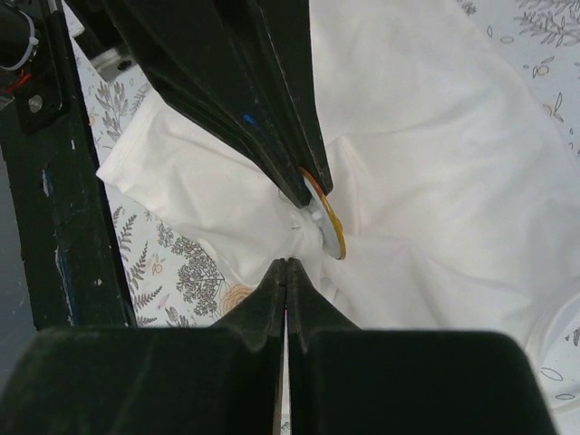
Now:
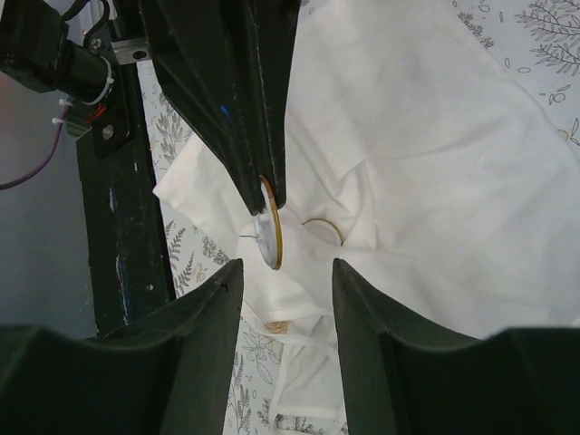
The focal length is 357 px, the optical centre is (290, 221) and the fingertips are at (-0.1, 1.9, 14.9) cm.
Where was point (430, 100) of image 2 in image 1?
[409, 71]
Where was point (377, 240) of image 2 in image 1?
[359, 222]
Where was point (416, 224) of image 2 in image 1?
[399, 204]
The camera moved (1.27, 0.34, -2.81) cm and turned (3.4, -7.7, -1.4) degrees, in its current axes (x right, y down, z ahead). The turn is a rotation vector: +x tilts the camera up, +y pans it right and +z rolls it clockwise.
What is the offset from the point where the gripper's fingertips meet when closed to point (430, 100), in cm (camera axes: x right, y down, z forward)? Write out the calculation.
Same point in image 1: (409, 71)
Lens distortion: small
With the camera's turn undone = (409, 71) rotated by (-3.4, 7.7, 1.4) degrees = (465, 91)
Disparity in x = 465 - 430 = 35 px
Pixels from centre = 465 - 290 = 175 px
Depth = (focal length * move right - pixels from centre * move ahead) / disparity = (357 * 1.27 - 175 * (-2.81)) / 35 = (453.39 - (-491.75)) / 35 = 945.14 / 35 = 27.0 cm
Right of the camera: about 10.7 cm
Down from the camera: about -9.3 cm
From the fingertips = (right, down, depth) - fingertips = (10.7, -9.3, 27.0) - (-0.1, 1.9, 14.9) = (10.8, -11.2, 12.1) cm
Between the fingers? no
